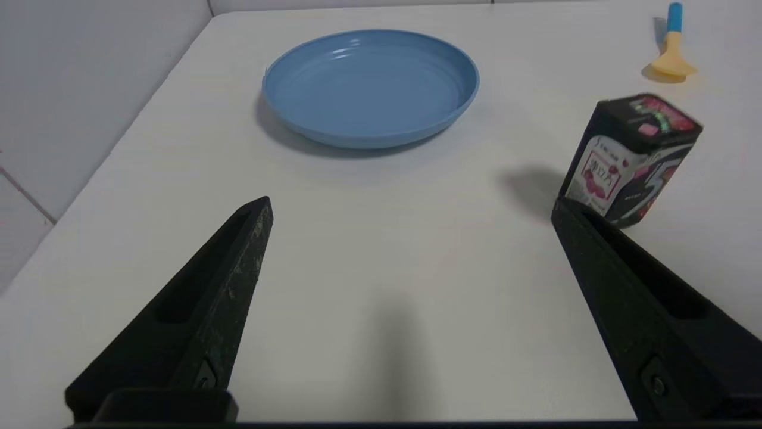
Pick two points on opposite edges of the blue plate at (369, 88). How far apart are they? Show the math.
Physical size ≈ 19.1 cm
Edge pixels: (263, 89), (477, 89)
Size in the image = 477 − 263 = 214 px
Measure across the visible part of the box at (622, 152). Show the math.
Physical size ≈ 5.4 cm
Edge pixels: (585, 130), (667, 180)
Size in the image = √((667 − 585)² + (180 − 130)²) = 96 px
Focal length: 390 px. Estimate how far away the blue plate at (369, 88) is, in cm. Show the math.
Depth = focal length × physical size / size in the image = 390 × 19.1 / 214 = 34.8 cm
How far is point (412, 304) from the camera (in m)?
0.222
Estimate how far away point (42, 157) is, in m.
0.267
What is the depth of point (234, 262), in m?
0.091
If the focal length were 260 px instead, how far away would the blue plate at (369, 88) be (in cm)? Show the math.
Depth = focal length × physical size / size in the image = 260 × 19.1 / 214 = 23.2 cm
